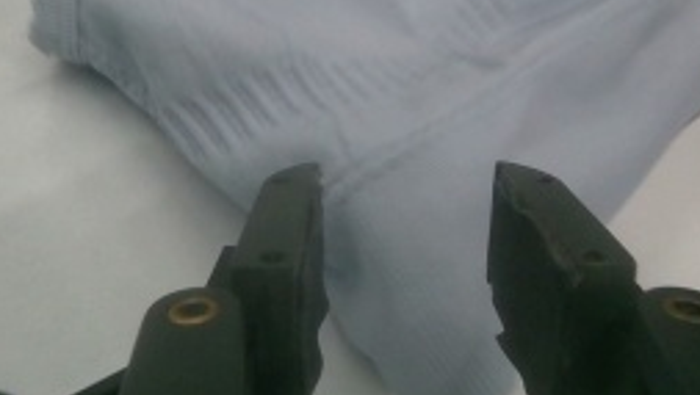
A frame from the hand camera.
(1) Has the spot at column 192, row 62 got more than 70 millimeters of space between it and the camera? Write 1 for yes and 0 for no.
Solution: 1
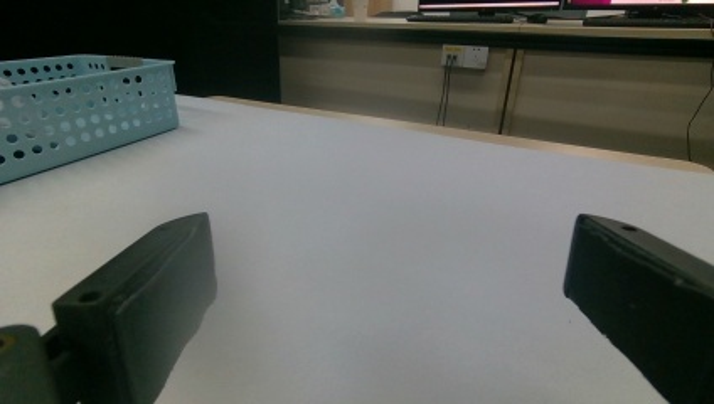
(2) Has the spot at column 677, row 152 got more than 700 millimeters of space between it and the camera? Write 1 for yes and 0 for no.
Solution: 1
